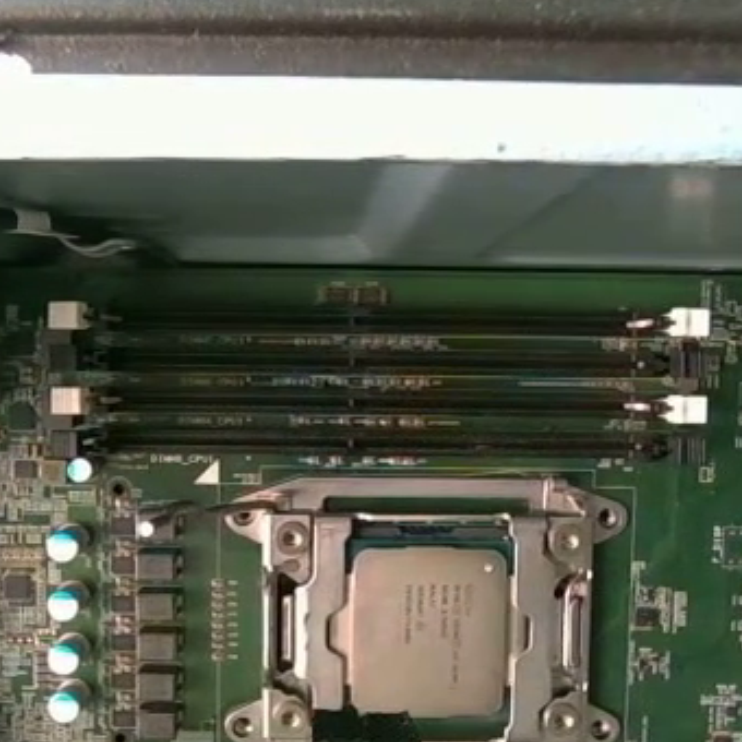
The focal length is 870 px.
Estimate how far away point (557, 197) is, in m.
0.135
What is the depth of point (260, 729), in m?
0.224
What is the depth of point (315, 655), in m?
0.217
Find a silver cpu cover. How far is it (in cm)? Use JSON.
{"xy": [446, 612], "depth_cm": 21.5}
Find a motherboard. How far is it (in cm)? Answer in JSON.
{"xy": [620, 529], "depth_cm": 22.1}
